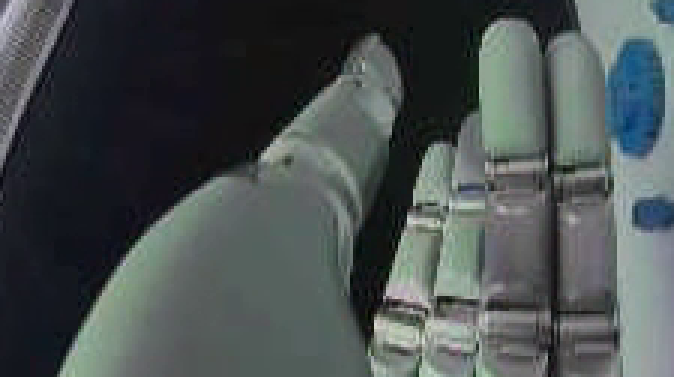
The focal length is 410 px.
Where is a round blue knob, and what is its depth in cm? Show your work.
Pixel: (633, 85)
Edges: (636, 40), (636, 154)
Size in the image = 154 − 40 = 114 px
True size ≈ 5.6 cm
Depth = focal length × true size / size in the image = 410 × 5.6 / 114 = 20.1 cm
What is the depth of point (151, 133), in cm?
88.8
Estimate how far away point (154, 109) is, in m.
0.911
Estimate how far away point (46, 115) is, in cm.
108.9
